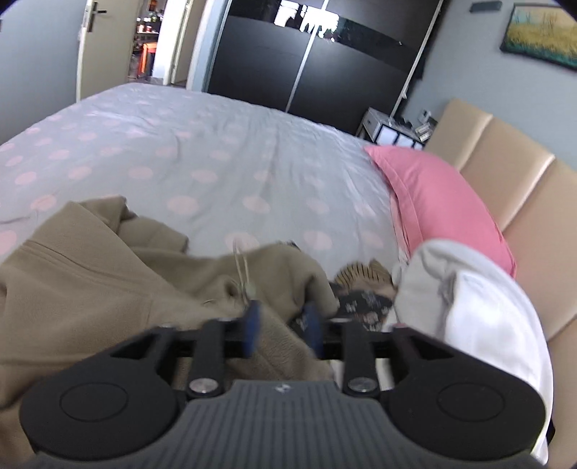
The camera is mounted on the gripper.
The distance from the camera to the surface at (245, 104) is 51.9 inches.
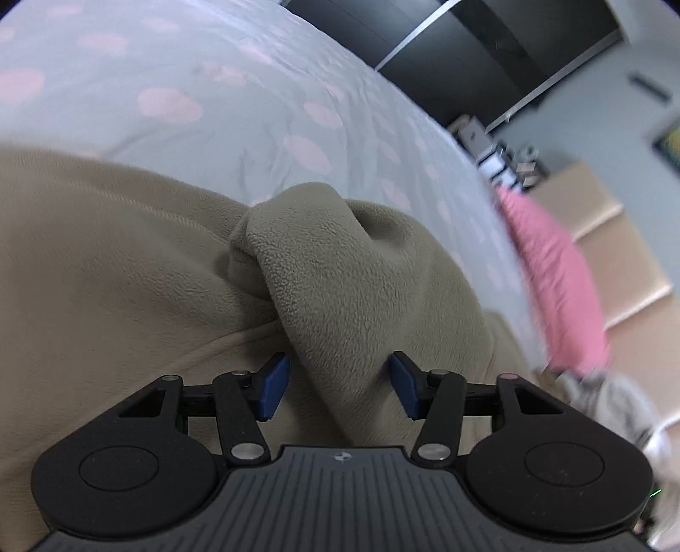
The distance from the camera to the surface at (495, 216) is 38.9 inches.
